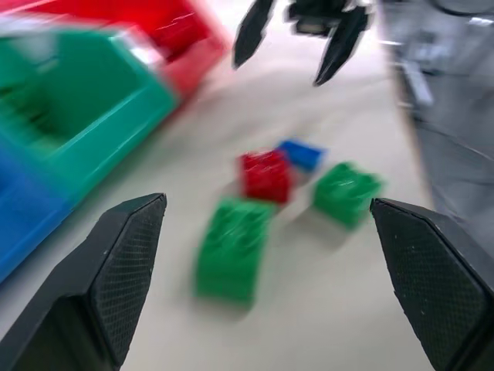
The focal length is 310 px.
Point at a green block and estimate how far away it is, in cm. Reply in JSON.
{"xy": [230, 254], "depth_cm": 14.6}
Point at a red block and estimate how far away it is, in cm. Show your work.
Pixel: (266, 182)
Edge pixels: (241, 178), (289, 176)
Size in the image = √((289 - 241)² + (178 - 176)²) = 48 px
Physical size ≈ 3.0 cm
Distance = focal length × physical size / size in the image = 310 × 3.0 / 48 = 19.4 cm
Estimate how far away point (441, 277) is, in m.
0.067
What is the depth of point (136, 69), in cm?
23.0
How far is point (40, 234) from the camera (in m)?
0.149
